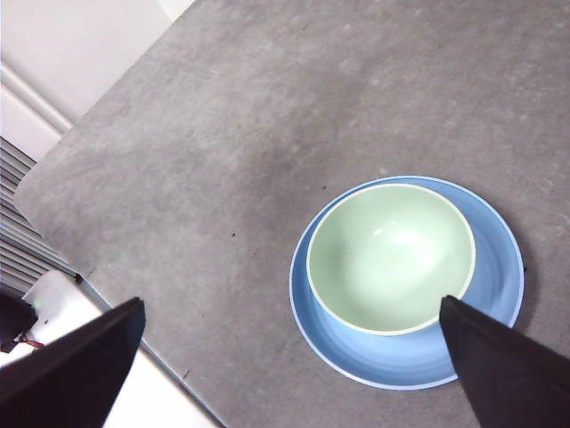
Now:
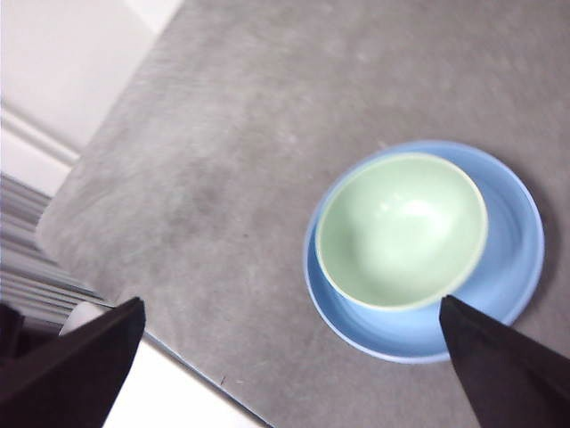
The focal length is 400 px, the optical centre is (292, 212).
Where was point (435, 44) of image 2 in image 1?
[447, 83]
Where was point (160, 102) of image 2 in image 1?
[167, 86]
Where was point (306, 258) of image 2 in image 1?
[292, 267]
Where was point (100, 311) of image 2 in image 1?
[70, 283]
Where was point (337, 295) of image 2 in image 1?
[318, 309]
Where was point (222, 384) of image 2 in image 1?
[184, 378]
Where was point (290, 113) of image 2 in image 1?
[297, 122]
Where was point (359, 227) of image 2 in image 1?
[348, 246]
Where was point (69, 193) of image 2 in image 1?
[57, 160]
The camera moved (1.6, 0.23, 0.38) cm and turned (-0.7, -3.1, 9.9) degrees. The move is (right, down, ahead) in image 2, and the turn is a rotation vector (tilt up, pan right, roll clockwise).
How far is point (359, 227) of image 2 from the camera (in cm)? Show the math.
Same point in image 1: (348, 246)
Lens distortion: small
With the camera's turn undone = (348, 246) rotated by (0.7, 3.1, -9.9) degrees = (375, 229)
Parallax in x = 375 - 359 = 16 px
Pixels from centre = 375 - 292 = 83 px
Depth = (focal length * move right - pixels from centre * move ahead) / parallax = (400 * 1.6 - 83 * 0.38) / 16 = (640 - 31.54) / 16 = 608.46 / 16 = 38.0 cm
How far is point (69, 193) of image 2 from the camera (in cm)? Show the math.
Same point in image 1: (57, 160)
Lens distortion: small
With the camera's turn undone = (57, 160) rotated by (0.7, 3.1, -9.9) degrees = (79, 195)
Parallax in x = 79 - 69 = 10 px
Pixels from centre = 79 - 292 = -213 px
Depth = (focal length * move right - pixels from centre * move ahead) / parallax = (400 * 1.6 - (-213) * 0.38) / 10 = (640 - (-80.94)) / 10 = 720.94 / 10 = 72.1 cm
